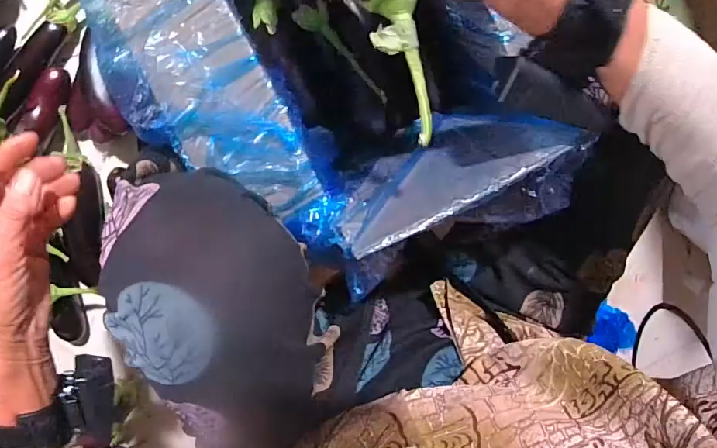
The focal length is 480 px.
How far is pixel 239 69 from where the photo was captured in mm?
311

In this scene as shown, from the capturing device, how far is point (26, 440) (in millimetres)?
237

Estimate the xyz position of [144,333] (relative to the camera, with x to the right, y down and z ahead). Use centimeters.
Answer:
(-9.1, 4.9, 18.8)

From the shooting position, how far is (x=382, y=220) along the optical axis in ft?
0.966

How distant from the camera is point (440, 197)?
28.6 centimetres

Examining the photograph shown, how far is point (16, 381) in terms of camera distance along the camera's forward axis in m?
0.236

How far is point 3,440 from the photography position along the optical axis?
231 millimetres

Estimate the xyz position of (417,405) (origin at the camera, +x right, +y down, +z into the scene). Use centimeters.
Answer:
(4.7, 12.6, 32.1)

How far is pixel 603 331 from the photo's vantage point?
745 millimetres

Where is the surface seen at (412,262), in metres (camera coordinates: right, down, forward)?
(0.054, 0.037, 0.469)

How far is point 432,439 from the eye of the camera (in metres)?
0.286

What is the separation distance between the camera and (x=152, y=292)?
18.7 cm
